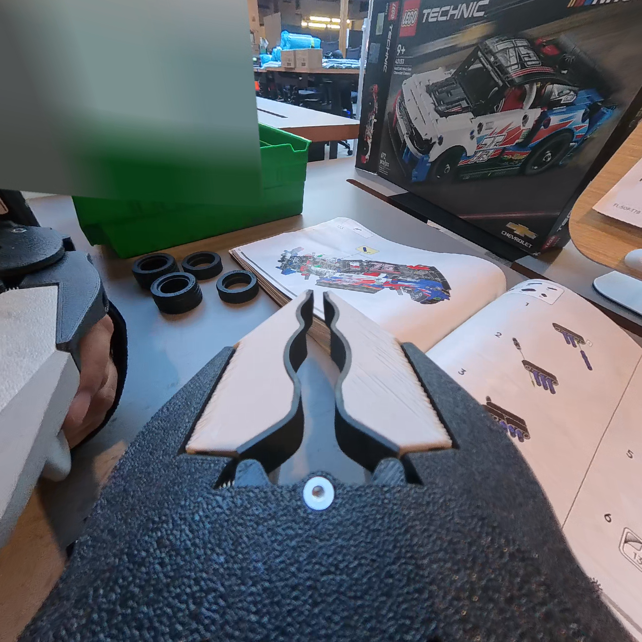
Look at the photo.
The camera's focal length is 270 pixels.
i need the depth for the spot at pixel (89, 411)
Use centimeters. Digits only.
14.2
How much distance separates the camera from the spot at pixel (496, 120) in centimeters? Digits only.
35.9
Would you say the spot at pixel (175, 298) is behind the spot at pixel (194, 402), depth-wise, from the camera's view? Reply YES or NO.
YES
